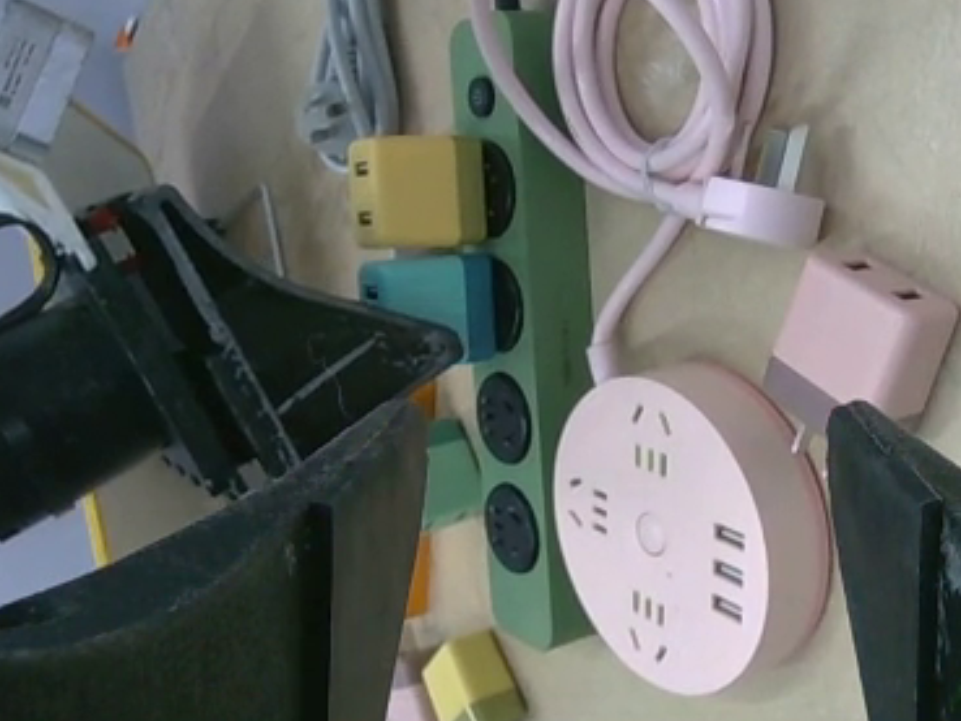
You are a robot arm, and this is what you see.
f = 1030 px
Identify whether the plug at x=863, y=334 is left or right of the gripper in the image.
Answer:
The answer is right.
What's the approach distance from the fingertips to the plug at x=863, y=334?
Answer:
I'd say 0.084 m.
